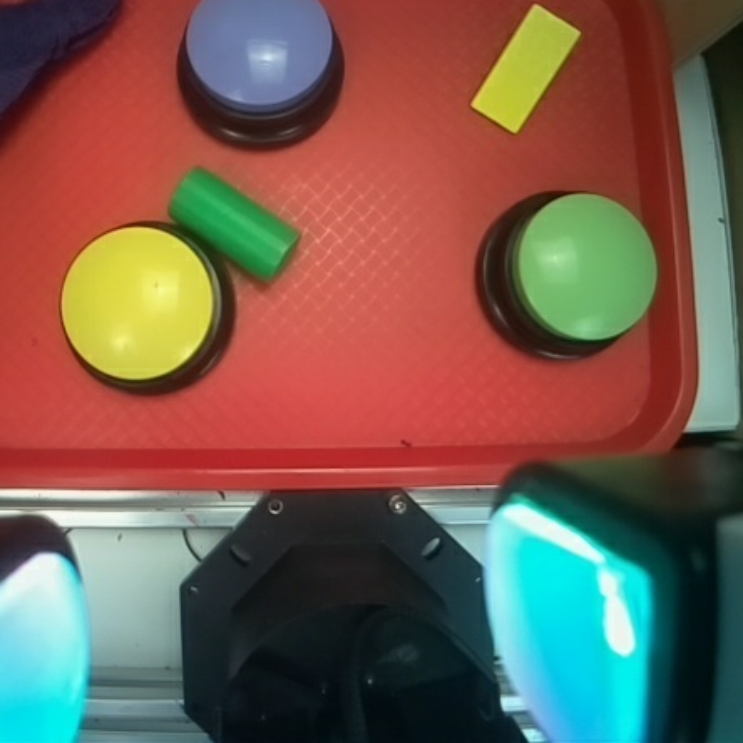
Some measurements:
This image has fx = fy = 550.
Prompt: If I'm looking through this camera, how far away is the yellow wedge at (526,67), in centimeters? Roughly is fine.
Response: 28 centimeters.

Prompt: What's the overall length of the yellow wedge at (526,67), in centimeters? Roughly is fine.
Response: 6 centimeters.

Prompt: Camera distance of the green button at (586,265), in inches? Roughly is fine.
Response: 10 inches.

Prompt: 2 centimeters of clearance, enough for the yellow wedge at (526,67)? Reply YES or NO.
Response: NO.

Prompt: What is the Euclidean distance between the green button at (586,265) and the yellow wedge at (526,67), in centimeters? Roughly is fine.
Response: 11 centimeters.

